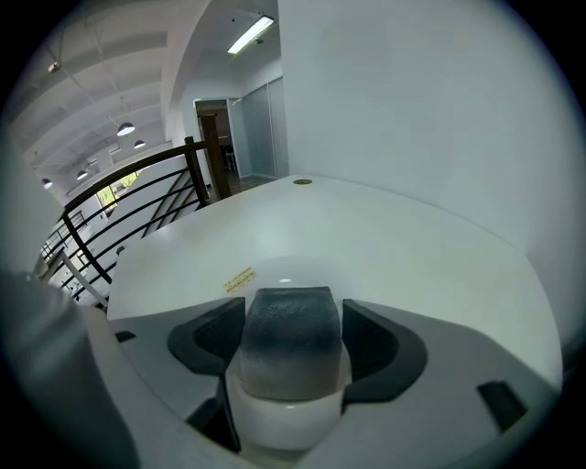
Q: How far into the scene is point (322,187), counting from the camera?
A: About 362 mm.
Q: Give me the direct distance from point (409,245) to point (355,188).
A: Around 239 mm.
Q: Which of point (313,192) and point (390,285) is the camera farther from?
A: I'd go with point (313,192).
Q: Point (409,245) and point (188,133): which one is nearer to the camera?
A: It looks like point (409,245) is nearer.
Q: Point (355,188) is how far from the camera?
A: Roughly 346 mm from the viewpoint.
